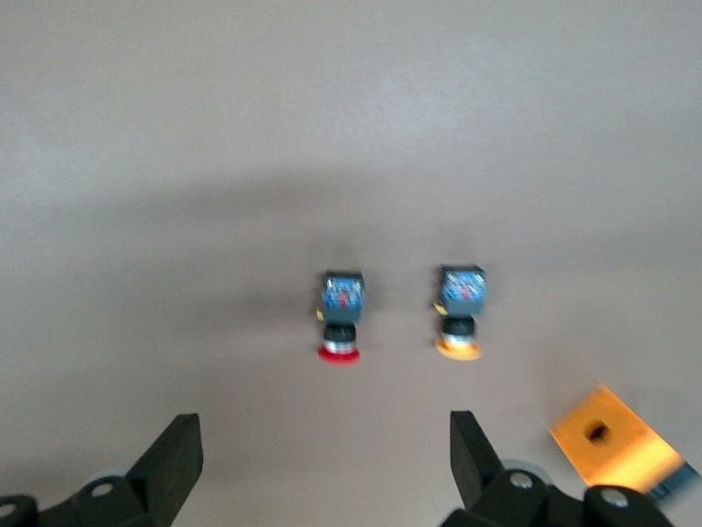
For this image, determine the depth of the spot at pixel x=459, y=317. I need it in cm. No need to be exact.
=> 37
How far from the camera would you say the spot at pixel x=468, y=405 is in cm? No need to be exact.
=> 42
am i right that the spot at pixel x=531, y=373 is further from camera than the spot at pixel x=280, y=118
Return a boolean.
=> true
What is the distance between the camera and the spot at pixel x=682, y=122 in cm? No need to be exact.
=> 35
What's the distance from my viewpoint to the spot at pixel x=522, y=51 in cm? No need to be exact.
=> 33
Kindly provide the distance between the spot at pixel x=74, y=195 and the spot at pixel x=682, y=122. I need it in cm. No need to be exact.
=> 52
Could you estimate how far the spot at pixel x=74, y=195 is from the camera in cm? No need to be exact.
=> 36
